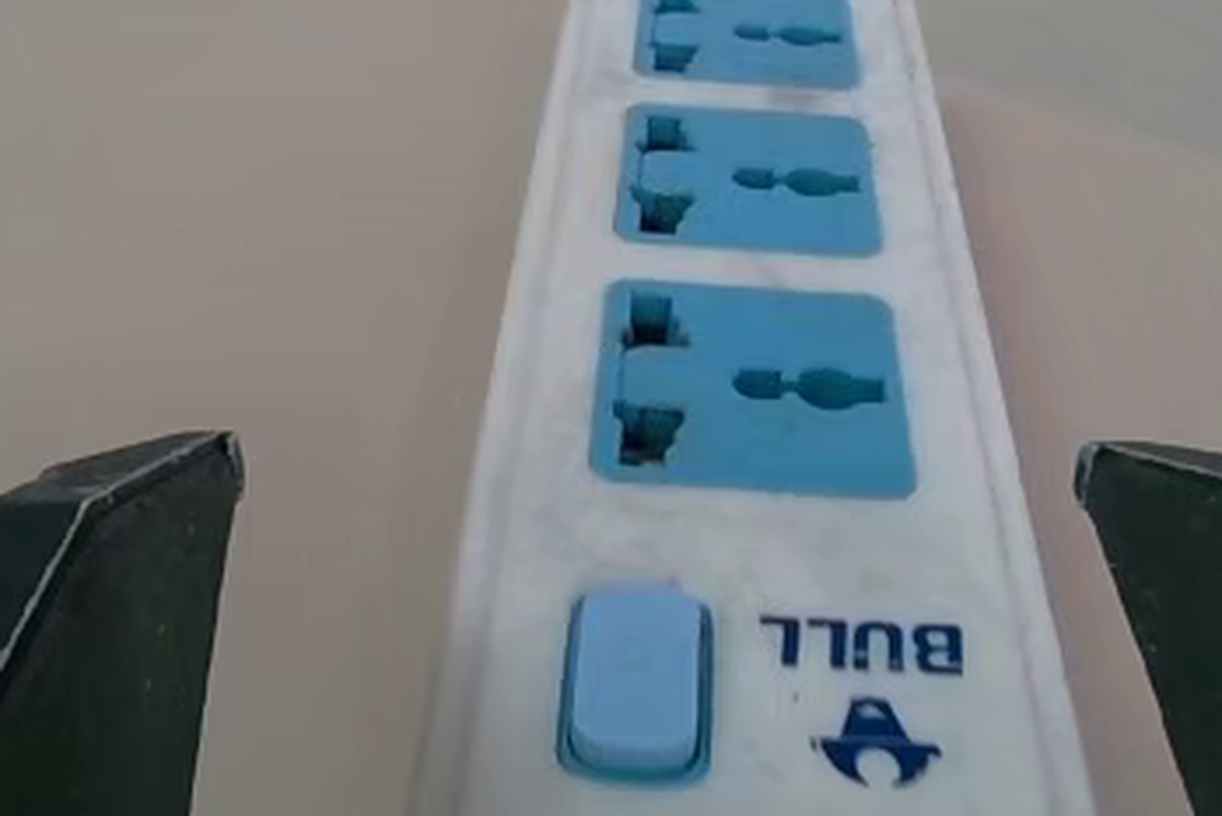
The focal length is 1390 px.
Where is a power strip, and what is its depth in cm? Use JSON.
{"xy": [754, 800], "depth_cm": 11.2}
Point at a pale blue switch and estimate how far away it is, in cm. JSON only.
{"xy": [635, 667], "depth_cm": 11.9}
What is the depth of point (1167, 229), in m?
0.221
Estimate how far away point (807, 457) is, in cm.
14.3
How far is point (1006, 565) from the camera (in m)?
0.134
